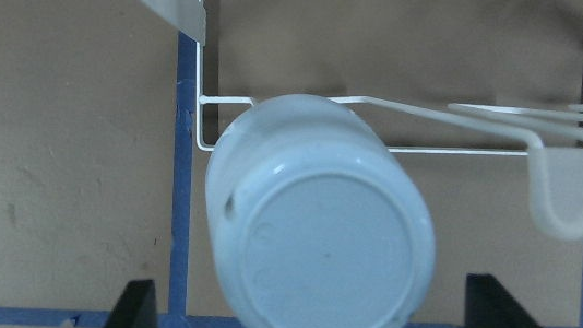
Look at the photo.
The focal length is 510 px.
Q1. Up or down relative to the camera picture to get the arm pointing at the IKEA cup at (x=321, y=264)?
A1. Up.

